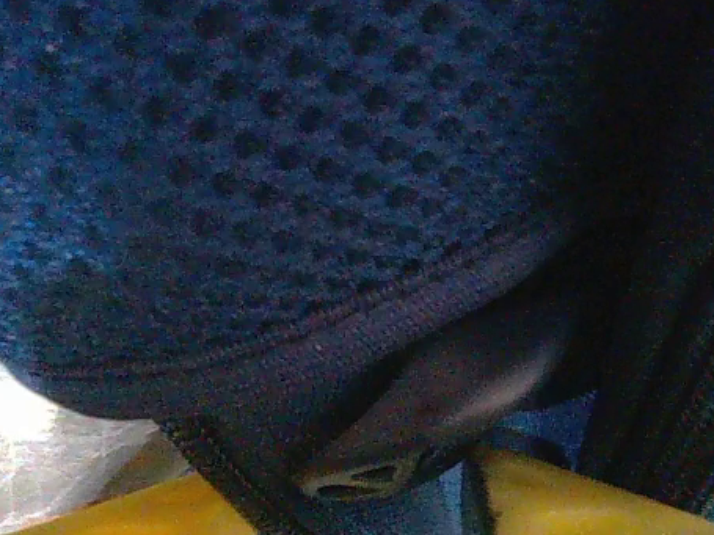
Estimate depth: the spot at pixel <468, 527>. -> 8.8 centimeters.
The spot at pixel <327, 523> is how far from the camera? -> 8.0 centimeters.
Given the spot at pixel <364, 482> and the spot at pixel <46, 494>, return the one closer to the camera. -> The spot at pixel <364, 482>.
